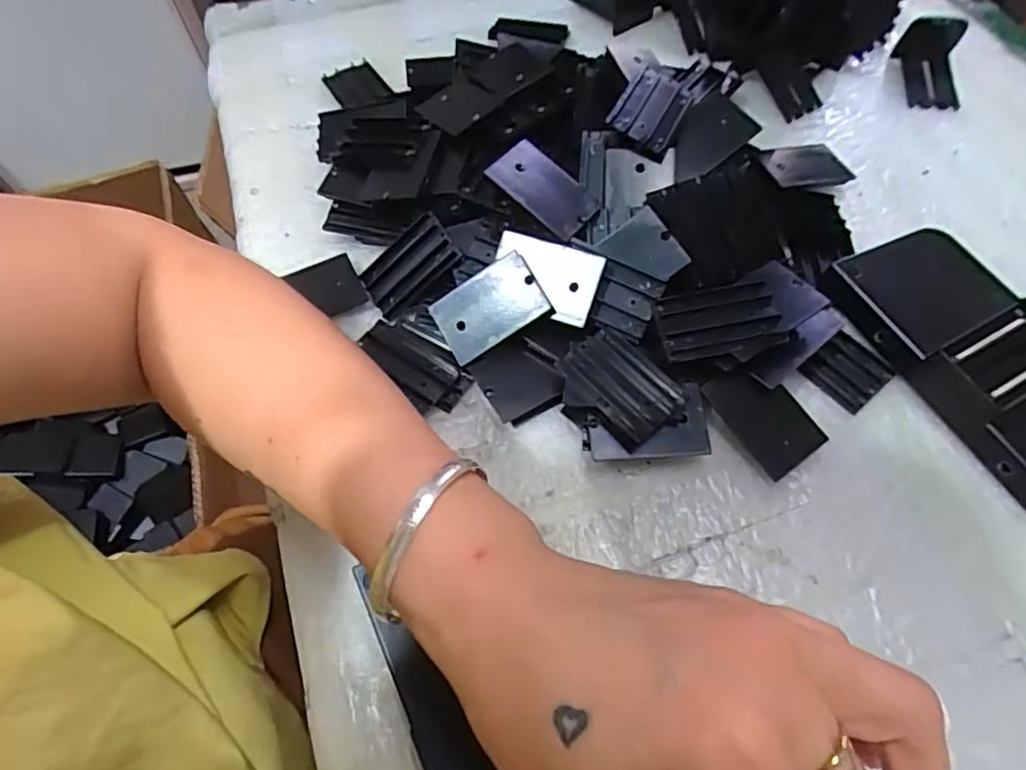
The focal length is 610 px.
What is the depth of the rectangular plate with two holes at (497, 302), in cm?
31.2
